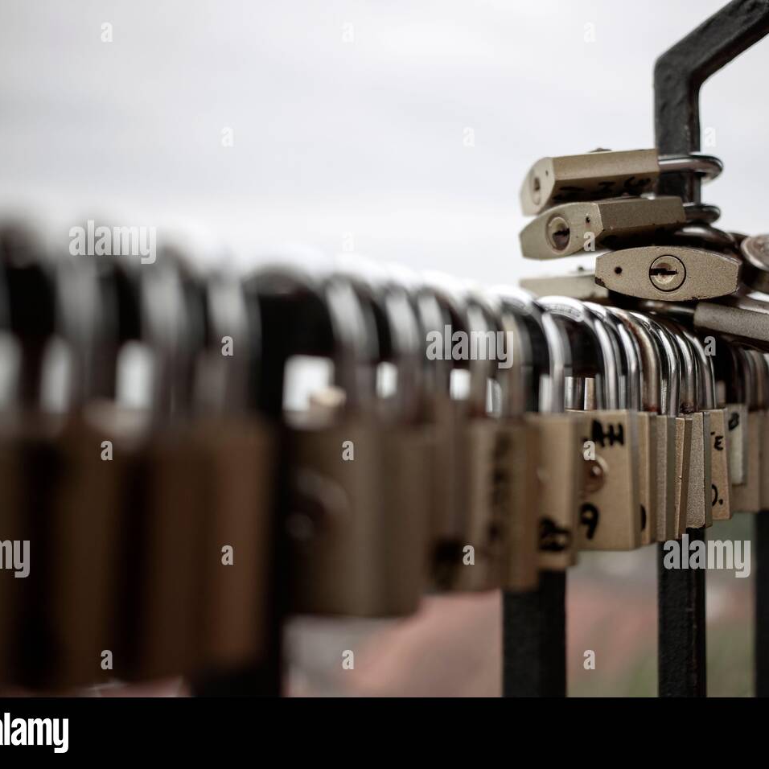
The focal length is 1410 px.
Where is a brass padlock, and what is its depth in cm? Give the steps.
Location: (326, 447)
Edge pixels: (301, 274), (347, 613)
Size in pixels = sqrt((347 - 301)^2 + (613 - 274)^2) = 342 px
Real size: about 5.9 cm
Depth = focal length * real size / size in pixels = 1410 * 5.9 / 342 = 24.3 cm
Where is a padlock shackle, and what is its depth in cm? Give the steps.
Location: (592, 343)
Edge pixels: (563, 296), (614, 407)
Size in pixels = sqrt((614 - 563)^2 + (407 - 296)^2) = 122 px
Real size: about 2.9 cm
Depth = focal length * real size / size in pixels = 1410 * 2.9 / 122 = 33.5 cm
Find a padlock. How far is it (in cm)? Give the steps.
Location: (162, 472)
Edge pixels: (162, 249), (162, 676)
Size in pixels = 676 - 249 = 427 px
Real size: about 6.6 cm
Depth = focal length * real size / size in pixels = 1410 * 6.6 / 427 = 21.8 cm
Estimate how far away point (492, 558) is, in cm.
27.8
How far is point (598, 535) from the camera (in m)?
0.32
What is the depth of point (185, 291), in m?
0.23
